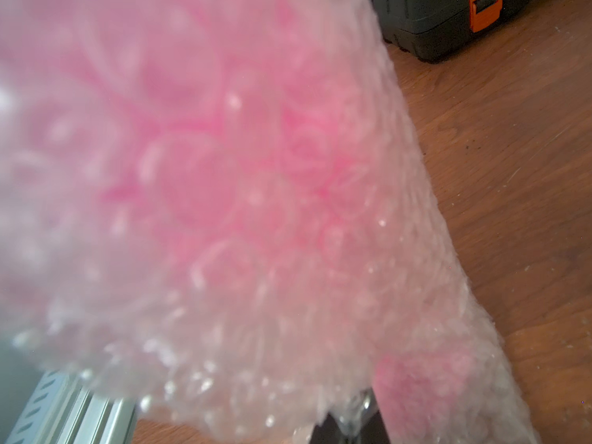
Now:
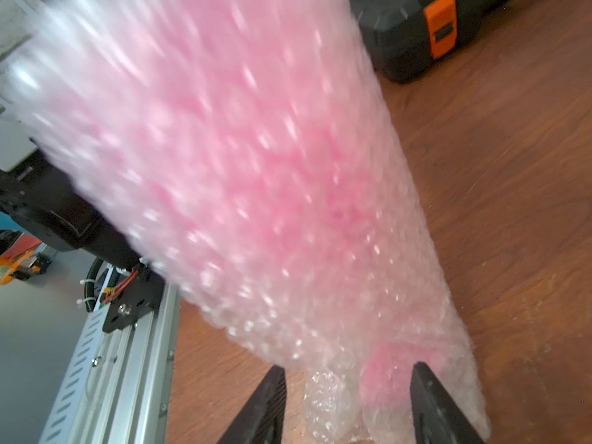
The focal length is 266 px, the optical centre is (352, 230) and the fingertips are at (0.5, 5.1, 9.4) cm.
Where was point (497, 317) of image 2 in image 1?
[543, 342]
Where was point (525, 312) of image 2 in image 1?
[586, 340]
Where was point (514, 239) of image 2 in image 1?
[570, 240]
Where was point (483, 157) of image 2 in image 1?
[530, 139]
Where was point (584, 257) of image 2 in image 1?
out of view
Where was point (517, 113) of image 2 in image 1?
[577, 88]
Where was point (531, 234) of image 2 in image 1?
out of view
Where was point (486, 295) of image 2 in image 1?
[528, 310]
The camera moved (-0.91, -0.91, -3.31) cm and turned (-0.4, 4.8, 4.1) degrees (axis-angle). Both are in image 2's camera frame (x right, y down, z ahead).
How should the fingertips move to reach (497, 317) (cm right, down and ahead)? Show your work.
Same point in image 1: (543, 342)
Lens distortion: small
With the camera's turn undone = (543, 342) rotated by (0.4, -4.8, -4.1) degrees = (517, 321)
Disparity in x = 517 - 497 = 20 px
Pixels from centre = 517 - 352 = 165 px
Depth = (focal length * move right - pixels from centre * move ahead) / disparity = (266 * (-0.91) - 165 * (-3.31)) / 20 = (-242.06 - (-546.15)) / 20 = 304.09 / 20 = 15.2 cm
Right of the camera ≈ 8.3 cm
Down from the camera ≈ 4.7 cm
From the fingertips = (right, down, depth) - fingertips = (8.3, 4.7, 15.2) - (0.5, 5.1, 9.4) = (7.8, -0.4, 5.8) cm
Would closing now pinch that exact spot? no
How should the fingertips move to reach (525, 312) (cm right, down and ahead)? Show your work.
Same point in image 1: (586, 340)
Lens distortion: small
With the camera's turn undone = (586, 340) rotated by (0.4, -4.8, -4.1) degrees = (555, 316)
Disparity in x = 555 - 525 = 30 px
Pixels from centre = 555 - 352 = 203 px
Depth = (focal length * move right - pixels from centre * move ahead) / disparity = (266 * (-0.91) - 203 * (-3.31)) / 30 = (-242.06 - (-671.93)) / 30 = 429.87 / 30 = 14.3 cm
Right of the camera ≈ 9.4 cm
Down from the camera ≈ 4.2 cm
From the fingertips = (right, down, depth) - fingertips = (9.4, 4.2, 14.3) - (0.5, 5.1, 9.4) = (8.9, -0.9, 4.9) cm
Would closing now pinch that exact spot? no
